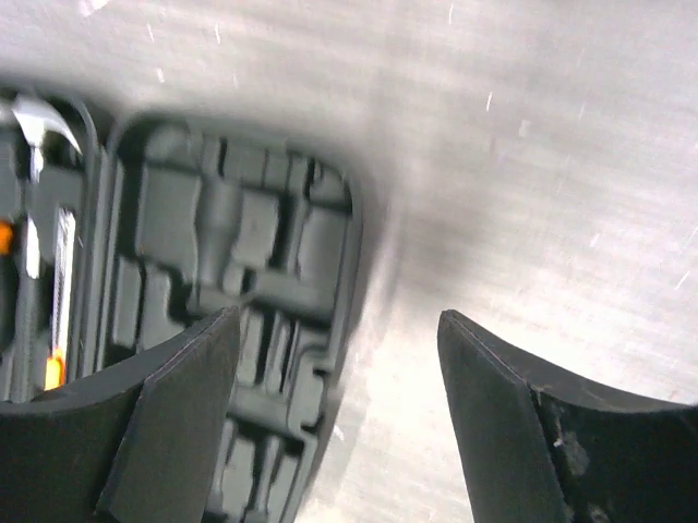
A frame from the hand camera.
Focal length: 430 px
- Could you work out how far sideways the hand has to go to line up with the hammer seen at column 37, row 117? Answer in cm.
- Seen from the wrist camera, the hammer seen at column 37, row 117 is offset from the fingertips by 17.5 cm left.
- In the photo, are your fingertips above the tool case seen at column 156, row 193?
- No.
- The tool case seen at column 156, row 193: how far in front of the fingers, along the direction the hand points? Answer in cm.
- Ignoring sideways offset, the tool case seen at column 156, row 193 is ahead of the fingertips along the approach axis by 9.7 cm.
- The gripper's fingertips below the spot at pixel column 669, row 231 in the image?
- Yes.
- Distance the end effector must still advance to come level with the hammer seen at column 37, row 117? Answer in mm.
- For the fingertips to be even with the hammer seen at column 37, row 117, the arm must advance 142 mm.
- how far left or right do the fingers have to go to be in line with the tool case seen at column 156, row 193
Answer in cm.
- The lateral shift required before the jaws line up with the tool case seen at column 156, row 193 is 9.9 cm left.
